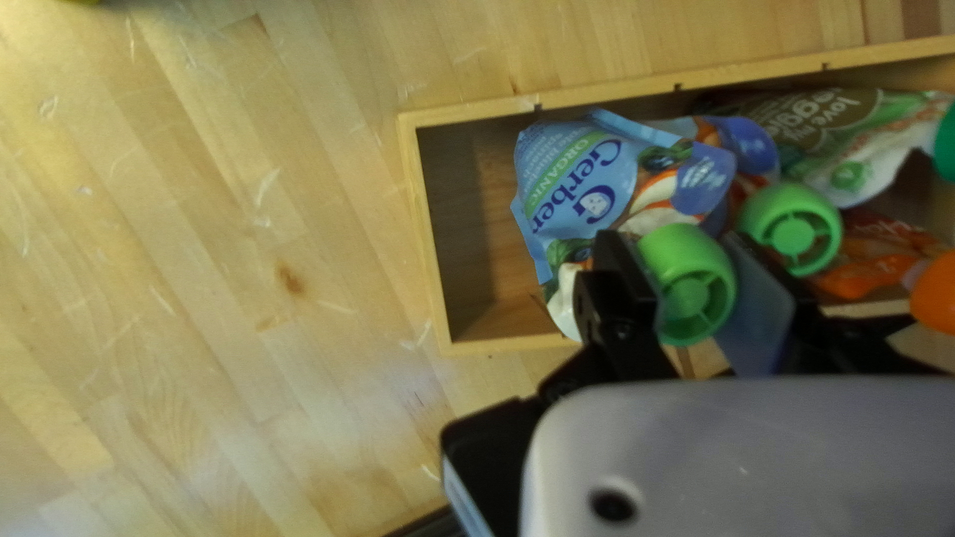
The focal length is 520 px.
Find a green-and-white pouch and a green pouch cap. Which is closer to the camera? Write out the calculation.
Green-and-white pouch: at (855, 148), depth ≈ 20.7 cm
Green pouch cap: at (687, 284), depth ≈ 14.0 cm
Compare the depths: 14.0 < 20.7
Closer to the camera: green pouch cap
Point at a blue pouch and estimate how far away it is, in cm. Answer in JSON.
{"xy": [577, 183], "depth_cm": 19.0}
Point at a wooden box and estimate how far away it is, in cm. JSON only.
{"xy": [429, 249], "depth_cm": 26.2}
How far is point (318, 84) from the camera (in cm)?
28.2
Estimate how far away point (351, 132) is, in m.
0.292
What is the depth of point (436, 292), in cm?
26.9
